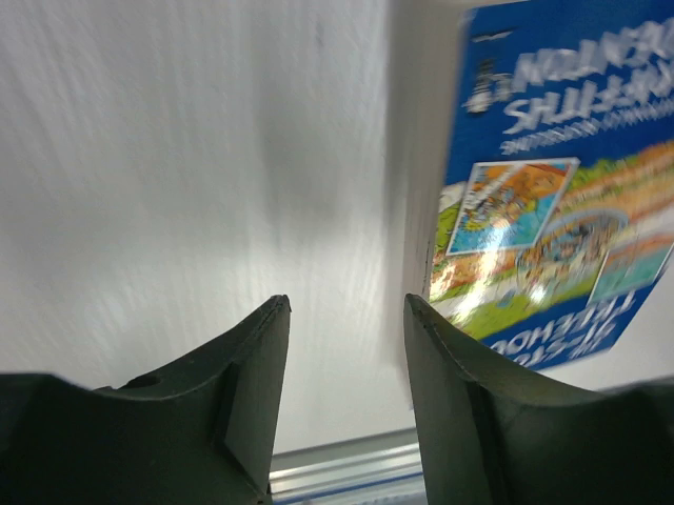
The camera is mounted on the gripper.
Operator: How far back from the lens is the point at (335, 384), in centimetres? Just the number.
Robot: 24.1
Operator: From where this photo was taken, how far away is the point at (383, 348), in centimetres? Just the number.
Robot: 22.6
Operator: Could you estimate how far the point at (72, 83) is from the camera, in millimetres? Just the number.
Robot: 108
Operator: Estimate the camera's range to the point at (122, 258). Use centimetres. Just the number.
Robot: 14.9
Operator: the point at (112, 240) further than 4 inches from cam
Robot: yes
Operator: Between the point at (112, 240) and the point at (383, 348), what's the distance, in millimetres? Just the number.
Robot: 144
